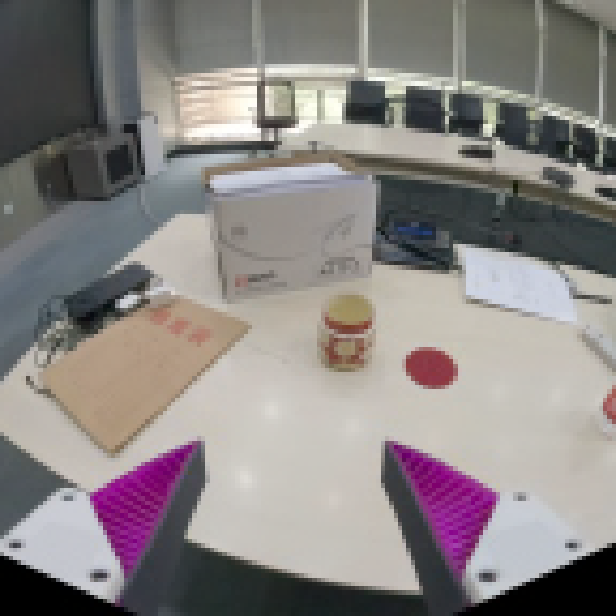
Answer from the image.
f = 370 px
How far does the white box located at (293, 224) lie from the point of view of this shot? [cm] around 67.5 centimetres
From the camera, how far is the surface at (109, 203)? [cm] around 332.3 centimetres
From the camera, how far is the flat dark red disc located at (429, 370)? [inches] around 23.2 inches
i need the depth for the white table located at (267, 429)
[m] around 0.500 metres
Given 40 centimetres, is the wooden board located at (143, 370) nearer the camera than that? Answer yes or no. no
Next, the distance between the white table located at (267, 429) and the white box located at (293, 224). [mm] around 368 millimetres
